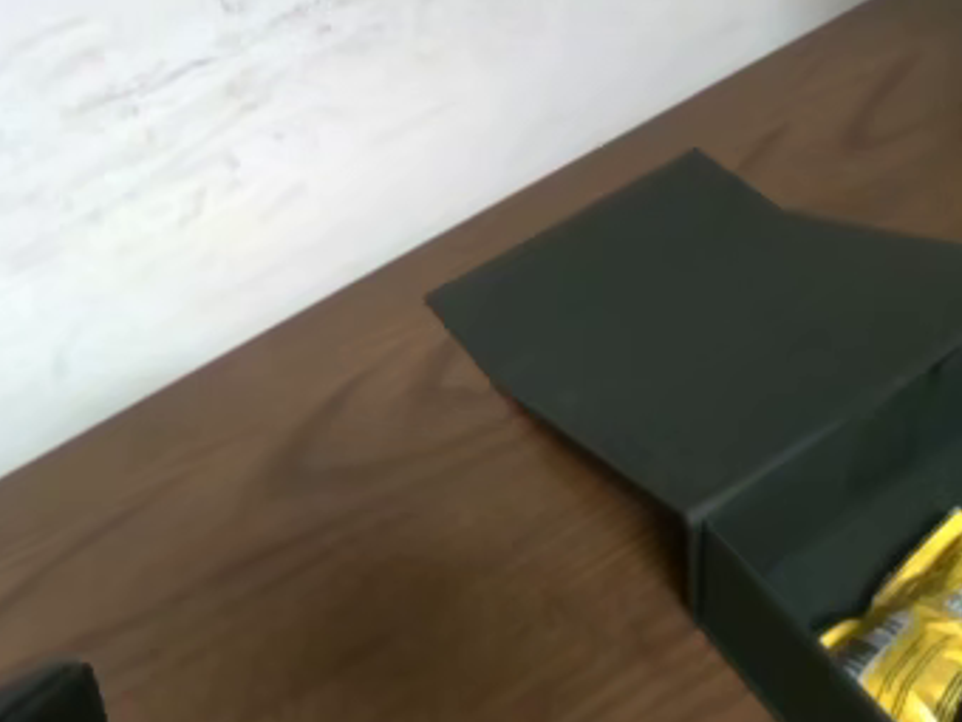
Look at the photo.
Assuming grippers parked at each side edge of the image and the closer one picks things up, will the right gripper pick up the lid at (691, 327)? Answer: Yes
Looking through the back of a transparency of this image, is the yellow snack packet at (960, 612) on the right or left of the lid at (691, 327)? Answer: Left
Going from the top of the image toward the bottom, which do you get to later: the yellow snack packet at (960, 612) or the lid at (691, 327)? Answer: The yellow snack packet
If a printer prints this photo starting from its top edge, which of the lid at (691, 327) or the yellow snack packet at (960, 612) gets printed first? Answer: The lid
